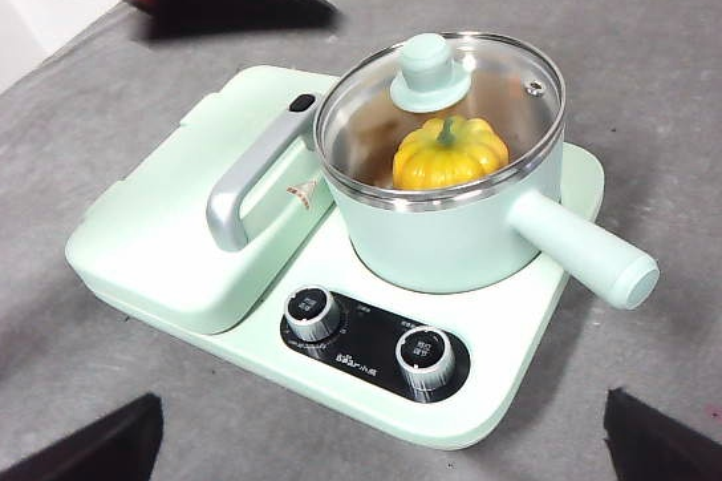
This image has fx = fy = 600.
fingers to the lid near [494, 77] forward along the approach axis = 30.3 centimeters.
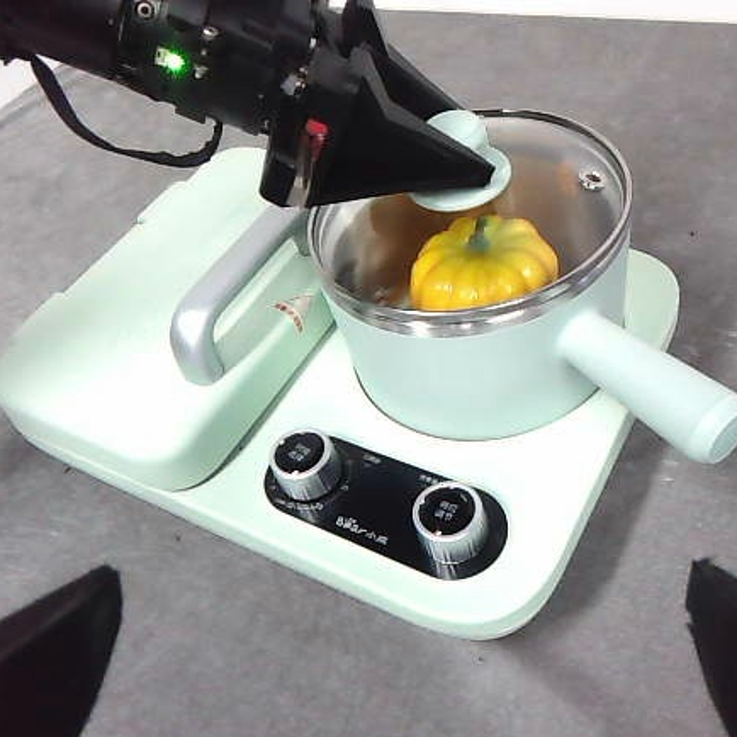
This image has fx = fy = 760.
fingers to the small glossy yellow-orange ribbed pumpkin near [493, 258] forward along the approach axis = 29.4 centimeters.
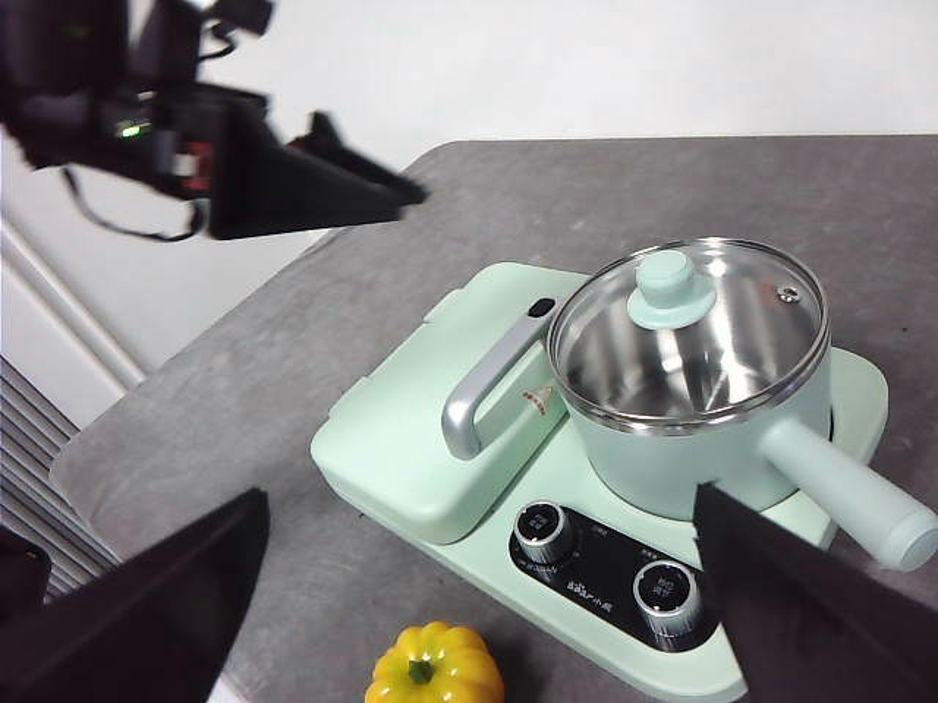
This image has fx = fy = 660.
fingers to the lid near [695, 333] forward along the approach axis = 24.3 centimeters.
